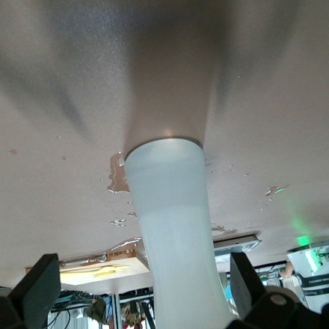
(1) Relative to the hand, does the pale bottle at column 169, row 217 fall on the left or right?
Solution: right
(2) Along the direction of approach, how far does the pale bottle at column 169, row 217 lie ahead of the tips? (Unit: cm)
Solution: 4.6 cm
(3) Vertical offset of the pale bottle at column 169, row 217 w.r.t. gripper axis, gripper frame. (Unit: cm)
Solution: 0.6 cm up
